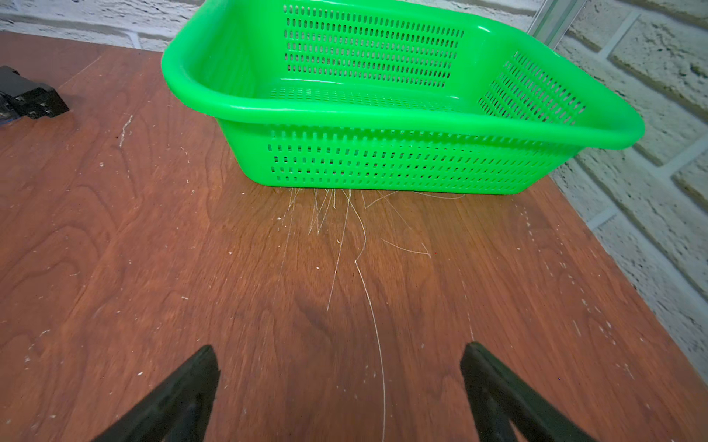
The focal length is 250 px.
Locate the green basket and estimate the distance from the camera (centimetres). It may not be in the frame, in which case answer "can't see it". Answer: (382, 115), 16 centimetres
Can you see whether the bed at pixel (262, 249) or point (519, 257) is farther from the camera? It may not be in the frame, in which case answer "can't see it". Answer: can't see it
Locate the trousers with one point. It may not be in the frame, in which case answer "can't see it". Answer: can't see it
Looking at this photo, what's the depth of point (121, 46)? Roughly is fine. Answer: 36 centimetres
